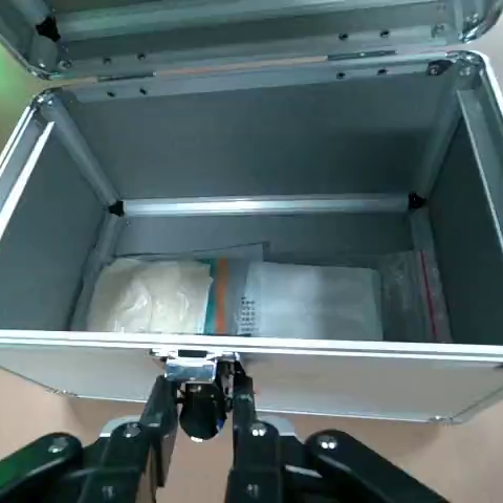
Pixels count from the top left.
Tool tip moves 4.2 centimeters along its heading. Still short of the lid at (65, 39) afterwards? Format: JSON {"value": true}
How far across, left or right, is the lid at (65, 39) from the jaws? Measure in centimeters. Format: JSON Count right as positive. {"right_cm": -8.9}
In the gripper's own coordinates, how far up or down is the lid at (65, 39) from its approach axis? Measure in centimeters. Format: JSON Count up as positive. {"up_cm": 17.1}
